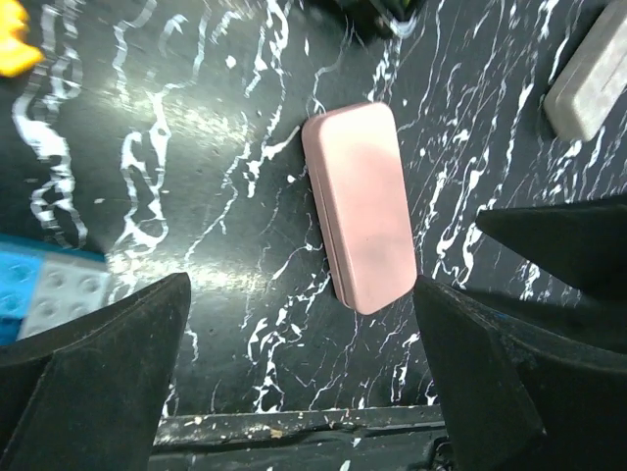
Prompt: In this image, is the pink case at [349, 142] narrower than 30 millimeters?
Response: No

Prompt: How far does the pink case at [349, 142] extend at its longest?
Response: 163 millimeters

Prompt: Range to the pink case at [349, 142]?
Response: 276 millimeters

